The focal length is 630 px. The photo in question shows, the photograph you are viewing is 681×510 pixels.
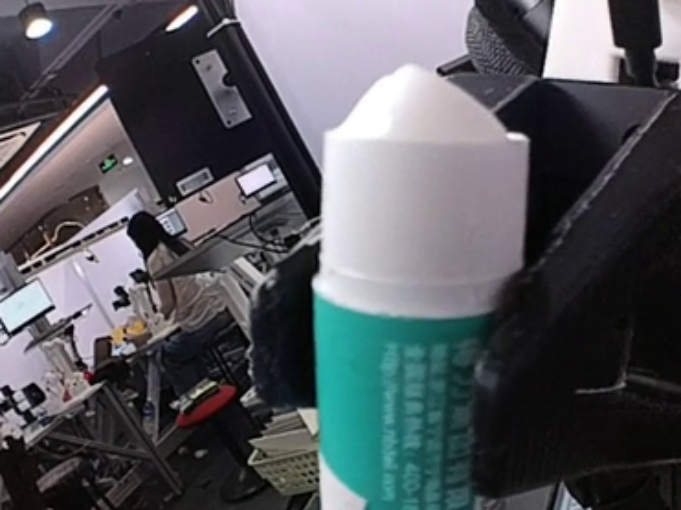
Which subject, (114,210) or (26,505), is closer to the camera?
(26,505)

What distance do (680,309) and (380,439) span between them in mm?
61

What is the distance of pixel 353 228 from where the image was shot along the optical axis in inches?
2.31

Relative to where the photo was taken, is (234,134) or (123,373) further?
(123,373)

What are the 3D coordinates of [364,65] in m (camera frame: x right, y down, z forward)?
(0.023, -0.204, 0.656)

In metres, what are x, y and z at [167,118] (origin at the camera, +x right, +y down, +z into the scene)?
(-0.236, -0.186, 0.826)

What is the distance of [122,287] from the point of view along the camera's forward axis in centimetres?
372.9

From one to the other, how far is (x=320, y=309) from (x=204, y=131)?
81.8 centimetres

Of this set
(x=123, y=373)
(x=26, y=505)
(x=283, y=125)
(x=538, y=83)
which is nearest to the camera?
(x=538, y=83)

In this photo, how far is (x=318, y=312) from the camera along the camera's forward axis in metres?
0.06

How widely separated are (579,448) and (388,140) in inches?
1.62

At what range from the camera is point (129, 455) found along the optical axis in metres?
3.30

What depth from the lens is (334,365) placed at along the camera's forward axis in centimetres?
6.2

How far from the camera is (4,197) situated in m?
4.33

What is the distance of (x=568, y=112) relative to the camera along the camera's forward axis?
0.373 ft

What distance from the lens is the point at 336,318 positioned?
0.06 meters

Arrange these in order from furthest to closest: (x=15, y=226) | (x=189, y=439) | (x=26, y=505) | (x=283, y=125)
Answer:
(x=15, y=226) > (x=189, y=439) > (x=26, y=505) > (x=283, y=125)

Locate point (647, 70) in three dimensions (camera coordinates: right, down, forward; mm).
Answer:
(64, -40, 118)

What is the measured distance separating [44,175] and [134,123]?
4128 mm

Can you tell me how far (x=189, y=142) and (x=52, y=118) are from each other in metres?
4.05

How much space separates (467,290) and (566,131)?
7.1cm

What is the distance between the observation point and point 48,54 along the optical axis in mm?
3805

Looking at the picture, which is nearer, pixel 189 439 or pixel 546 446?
pixel 546 446
